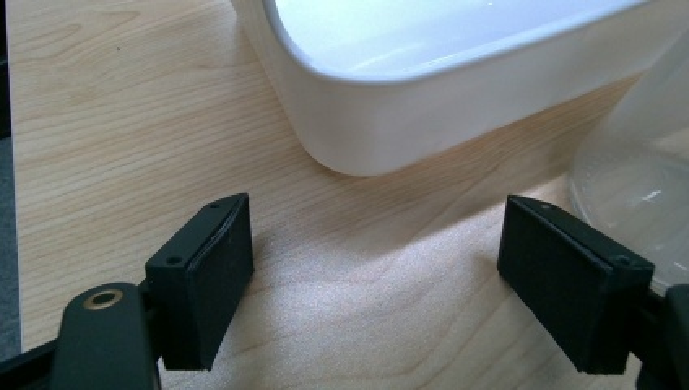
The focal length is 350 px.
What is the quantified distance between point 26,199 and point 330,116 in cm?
11.5

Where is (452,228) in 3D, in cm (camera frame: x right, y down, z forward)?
(3.5, 1.1, 11.4)

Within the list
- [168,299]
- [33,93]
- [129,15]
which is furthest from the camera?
[129,15]

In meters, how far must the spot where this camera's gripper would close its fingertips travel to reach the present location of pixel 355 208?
0.008

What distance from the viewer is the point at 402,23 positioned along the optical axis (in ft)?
0.524

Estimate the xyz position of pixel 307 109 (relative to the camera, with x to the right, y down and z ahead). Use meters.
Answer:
(-0.009, -0.021, 0.087)

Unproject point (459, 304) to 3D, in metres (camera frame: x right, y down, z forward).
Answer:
(0.033, 0.032, 0.103)

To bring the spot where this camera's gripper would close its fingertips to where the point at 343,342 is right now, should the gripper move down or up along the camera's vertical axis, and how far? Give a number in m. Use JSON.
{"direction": "down", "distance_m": 0.034}

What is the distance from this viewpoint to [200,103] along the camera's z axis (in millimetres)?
142

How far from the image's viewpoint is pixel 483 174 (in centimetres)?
12.4

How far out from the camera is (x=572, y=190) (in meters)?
0.120

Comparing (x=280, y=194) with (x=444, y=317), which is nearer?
(x=444, y=317)

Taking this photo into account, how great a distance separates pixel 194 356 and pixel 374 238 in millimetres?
63

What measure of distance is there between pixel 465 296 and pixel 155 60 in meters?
0.157

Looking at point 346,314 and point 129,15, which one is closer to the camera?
point 346,314

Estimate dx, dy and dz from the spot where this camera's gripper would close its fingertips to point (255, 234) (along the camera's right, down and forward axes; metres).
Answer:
(-0.038, 0.005, 0.001)

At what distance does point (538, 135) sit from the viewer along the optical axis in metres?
0.132

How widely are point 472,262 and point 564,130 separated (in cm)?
6.7

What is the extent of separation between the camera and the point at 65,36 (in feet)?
0.538

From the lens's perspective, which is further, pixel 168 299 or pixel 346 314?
pixel 346 314

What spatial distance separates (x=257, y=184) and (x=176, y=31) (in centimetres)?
9.7

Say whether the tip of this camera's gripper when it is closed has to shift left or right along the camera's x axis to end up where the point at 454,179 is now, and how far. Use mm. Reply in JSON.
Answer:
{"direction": "right", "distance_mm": 29}

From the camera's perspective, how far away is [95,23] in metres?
0.169

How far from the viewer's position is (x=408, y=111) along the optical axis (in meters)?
0.081

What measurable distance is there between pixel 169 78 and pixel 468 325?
148 millimetres

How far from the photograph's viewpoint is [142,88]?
147 millimetres

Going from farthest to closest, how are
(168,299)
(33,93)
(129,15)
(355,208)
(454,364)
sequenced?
(129,15) > (33,93) > (355,208) > (454,364) > (168,299)
